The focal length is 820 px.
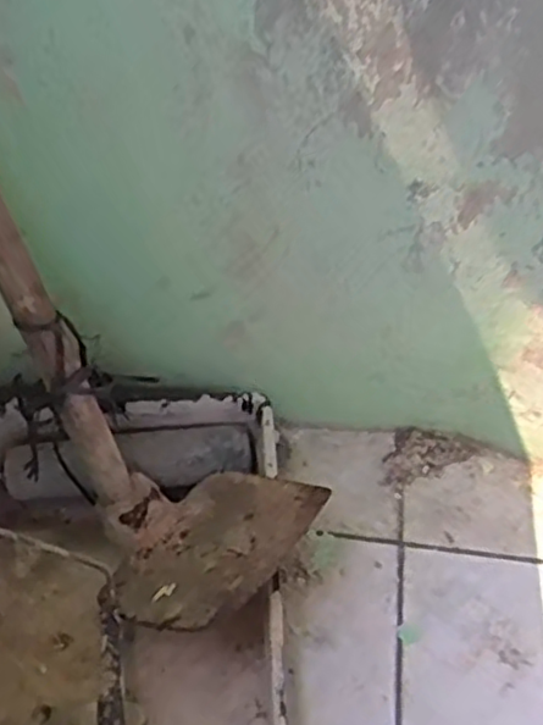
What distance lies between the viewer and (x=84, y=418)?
65.3cm

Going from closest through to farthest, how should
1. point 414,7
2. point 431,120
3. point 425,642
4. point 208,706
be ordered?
point 414,7
point 431,120
point 208,706
point 425,642

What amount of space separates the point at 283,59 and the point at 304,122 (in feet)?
0.159

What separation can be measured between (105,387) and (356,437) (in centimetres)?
27.6

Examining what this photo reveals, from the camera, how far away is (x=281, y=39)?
1.767ft

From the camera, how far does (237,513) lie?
0.697 metres

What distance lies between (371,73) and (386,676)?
48.2 cm

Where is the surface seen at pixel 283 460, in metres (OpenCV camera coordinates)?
(0.012, 0.101, 0.827)

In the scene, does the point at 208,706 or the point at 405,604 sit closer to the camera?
the point at 208,706

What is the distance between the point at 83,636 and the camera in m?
0.669

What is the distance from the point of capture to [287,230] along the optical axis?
656 mm

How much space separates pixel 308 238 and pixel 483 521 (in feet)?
1.100

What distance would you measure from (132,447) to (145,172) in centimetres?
25.4

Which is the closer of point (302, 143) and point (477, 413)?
point (302, 143)

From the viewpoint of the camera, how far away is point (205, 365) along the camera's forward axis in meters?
0.776

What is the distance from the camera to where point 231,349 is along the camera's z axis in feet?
2.497

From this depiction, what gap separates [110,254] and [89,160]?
9.0cm

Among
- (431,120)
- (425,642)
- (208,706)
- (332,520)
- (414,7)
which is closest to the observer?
(414,7)

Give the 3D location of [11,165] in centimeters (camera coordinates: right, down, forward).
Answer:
(-19.8, -14.9, 62.1)

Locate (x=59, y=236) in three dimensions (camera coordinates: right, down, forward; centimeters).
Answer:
(-17.4, -10.3, 66.7)

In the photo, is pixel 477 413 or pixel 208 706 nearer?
pixel 208 706

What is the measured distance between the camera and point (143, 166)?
617 millimetres

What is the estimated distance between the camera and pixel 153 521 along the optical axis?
71.3 cm
